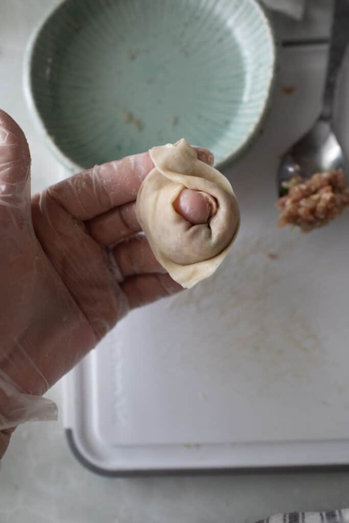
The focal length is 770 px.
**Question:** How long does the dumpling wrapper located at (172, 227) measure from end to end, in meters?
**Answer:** 0.07 m.

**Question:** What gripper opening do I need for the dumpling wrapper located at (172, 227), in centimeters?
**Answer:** 5 cm.

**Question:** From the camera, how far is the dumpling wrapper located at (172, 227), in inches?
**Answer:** 14 in.

